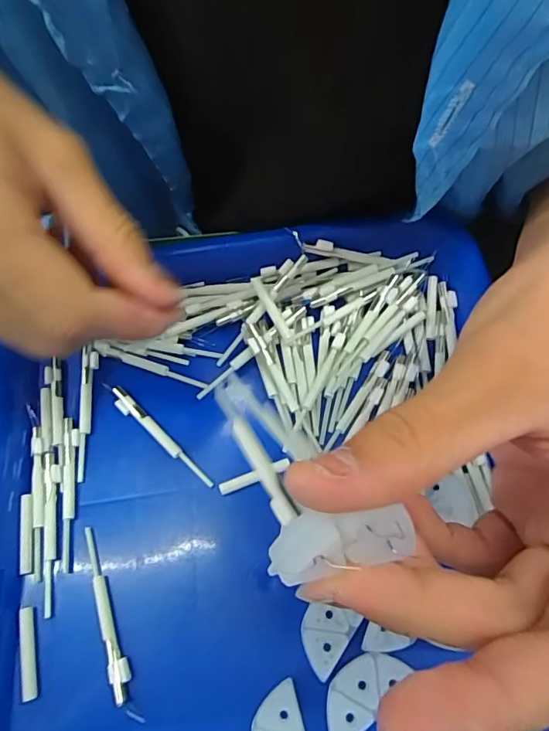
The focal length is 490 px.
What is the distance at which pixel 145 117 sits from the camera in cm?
22.0

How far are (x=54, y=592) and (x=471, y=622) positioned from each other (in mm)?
175

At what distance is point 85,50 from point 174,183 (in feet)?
0.268

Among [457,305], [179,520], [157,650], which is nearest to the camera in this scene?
[157,650]

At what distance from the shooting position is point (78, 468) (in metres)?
0.230

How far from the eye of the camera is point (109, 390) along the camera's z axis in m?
0.244

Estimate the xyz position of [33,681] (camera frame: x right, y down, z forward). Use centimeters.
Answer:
(-9.6, 12.7, 19.5)

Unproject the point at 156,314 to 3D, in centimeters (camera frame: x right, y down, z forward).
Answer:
(-4.3, -1.9, 17.9)

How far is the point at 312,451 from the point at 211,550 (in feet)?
0.204

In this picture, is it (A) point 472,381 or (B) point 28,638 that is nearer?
(A) point 472,381

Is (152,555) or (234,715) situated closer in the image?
(234,715)

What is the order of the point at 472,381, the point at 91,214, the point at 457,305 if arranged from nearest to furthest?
1. the point at 472,381
2. the point at 91,214
3. the point at 457,305

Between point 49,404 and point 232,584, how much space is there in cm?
12.5

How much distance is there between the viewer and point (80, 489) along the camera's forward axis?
22.7 cm

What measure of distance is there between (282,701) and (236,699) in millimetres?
18

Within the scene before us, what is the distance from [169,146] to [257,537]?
191 mm

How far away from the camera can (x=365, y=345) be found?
0.789 ft

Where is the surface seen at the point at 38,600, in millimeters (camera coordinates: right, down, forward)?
(-101, 100, 207)

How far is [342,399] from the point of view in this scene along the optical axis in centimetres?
23.6

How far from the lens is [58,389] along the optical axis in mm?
247

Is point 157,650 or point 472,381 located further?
point 157,650

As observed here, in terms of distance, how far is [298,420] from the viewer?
229 mm

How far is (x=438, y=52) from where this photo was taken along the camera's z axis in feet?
0.473
